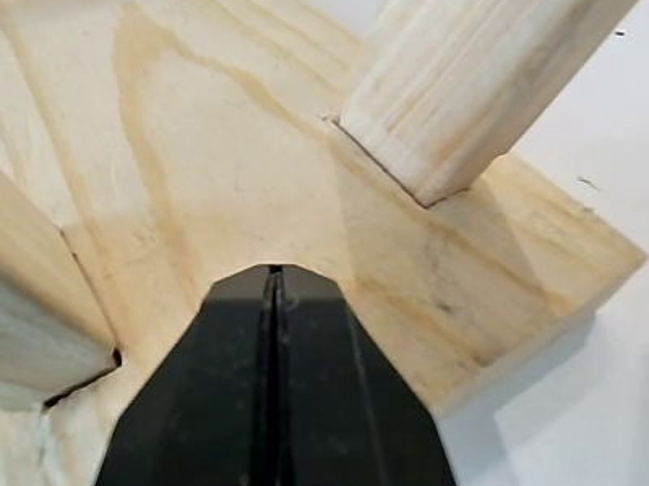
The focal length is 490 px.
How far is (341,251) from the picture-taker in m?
0.116

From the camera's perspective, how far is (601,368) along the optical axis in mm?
131

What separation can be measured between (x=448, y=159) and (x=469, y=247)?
0.021 metres

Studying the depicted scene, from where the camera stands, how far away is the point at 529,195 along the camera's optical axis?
133mm

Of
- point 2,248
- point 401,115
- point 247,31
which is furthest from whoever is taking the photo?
point 247,31

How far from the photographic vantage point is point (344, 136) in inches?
5.58

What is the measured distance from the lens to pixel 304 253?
0.375ft

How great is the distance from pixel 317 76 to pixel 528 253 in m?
0.084

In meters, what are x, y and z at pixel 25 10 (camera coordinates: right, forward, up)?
(-0.108, 0.168, 0.084)

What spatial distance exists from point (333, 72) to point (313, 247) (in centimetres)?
7.4

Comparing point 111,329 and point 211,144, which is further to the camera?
point 211,144

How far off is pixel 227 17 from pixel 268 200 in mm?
94

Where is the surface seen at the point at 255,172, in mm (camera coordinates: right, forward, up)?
(-18, 129, 19)

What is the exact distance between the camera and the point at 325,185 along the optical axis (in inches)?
5.06

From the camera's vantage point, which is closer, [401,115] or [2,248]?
[2,248]

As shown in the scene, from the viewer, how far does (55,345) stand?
81 millimetres

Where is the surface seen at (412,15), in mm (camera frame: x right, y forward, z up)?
(20, 116, 52)

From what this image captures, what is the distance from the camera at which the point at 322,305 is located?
0.254 ft

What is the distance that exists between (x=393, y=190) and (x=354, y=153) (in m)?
0.017

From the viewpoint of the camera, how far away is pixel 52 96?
0.141 meters

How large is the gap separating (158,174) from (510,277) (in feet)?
0.295

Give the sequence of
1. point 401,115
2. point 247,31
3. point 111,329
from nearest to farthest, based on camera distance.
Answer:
point 111,329, point 401,115, point 247,31

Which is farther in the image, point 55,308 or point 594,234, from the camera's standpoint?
point 594,234
